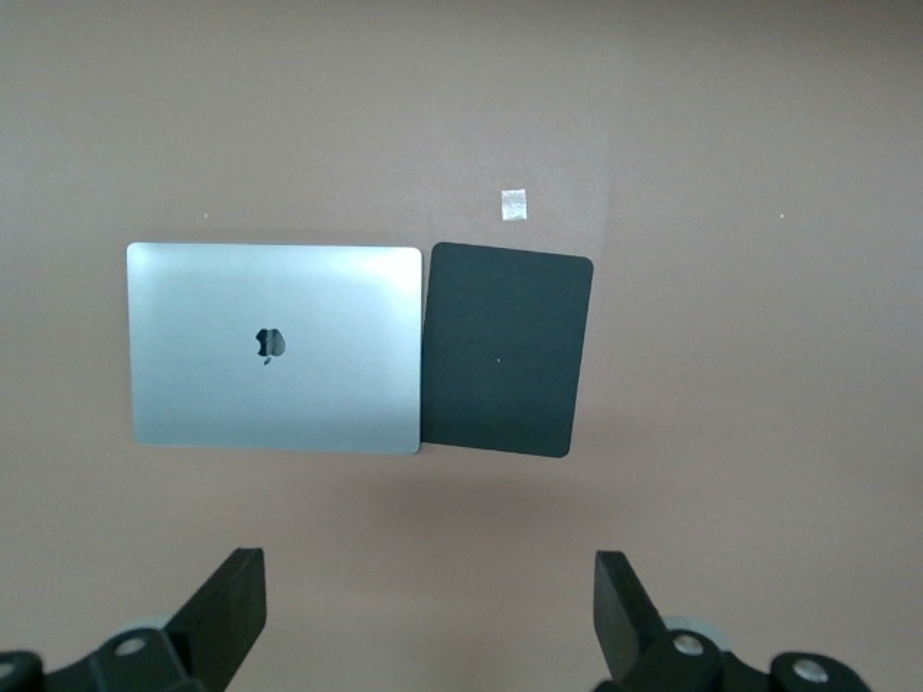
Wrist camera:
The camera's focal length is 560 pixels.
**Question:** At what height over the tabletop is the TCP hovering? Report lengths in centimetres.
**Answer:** ~41.1 cm.

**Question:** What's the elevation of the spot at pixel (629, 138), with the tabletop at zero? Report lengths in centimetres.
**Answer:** ~0.0 cm.

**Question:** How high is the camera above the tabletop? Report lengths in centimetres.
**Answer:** ~56.7 cm.

